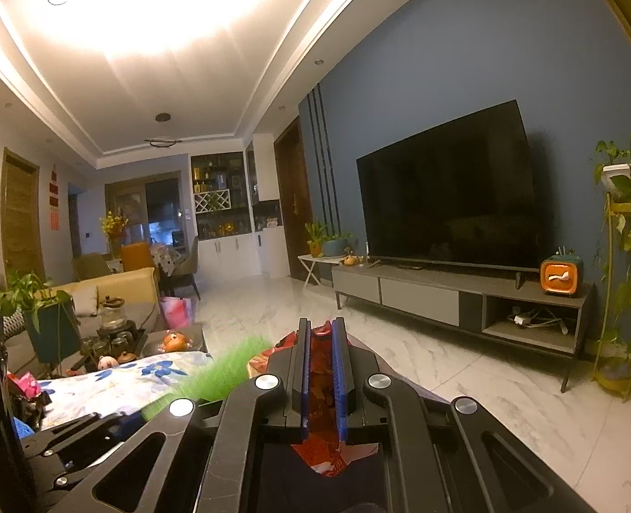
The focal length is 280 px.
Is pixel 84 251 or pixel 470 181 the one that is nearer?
pixel 470 181

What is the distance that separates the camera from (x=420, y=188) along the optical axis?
1.658 metres

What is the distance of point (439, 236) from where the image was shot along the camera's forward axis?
1.592m

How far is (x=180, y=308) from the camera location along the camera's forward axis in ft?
6.632

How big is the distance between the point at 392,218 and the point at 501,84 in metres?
1.214

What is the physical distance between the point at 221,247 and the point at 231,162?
1.585m

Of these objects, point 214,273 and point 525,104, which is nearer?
point 525,104

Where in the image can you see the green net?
(228,371)

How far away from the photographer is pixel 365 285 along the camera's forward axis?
1.987 metres

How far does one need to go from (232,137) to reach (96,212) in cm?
291.1

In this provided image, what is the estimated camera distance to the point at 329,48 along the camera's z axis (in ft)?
6.933

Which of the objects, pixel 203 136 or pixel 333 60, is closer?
pixel 333 60

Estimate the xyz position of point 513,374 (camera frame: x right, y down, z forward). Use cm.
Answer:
(89.3, 53.1, 94.5)

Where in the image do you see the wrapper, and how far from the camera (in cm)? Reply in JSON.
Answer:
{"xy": [327, 462], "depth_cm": 9.7}

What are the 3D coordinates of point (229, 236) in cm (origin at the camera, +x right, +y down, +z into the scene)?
(-156.4, -36.3, 490.2)

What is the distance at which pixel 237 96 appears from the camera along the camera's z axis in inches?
127.19

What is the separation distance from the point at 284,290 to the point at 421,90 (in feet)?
8.963

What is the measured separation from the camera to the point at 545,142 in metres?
0.945

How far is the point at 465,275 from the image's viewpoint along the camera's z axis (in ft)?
4.641
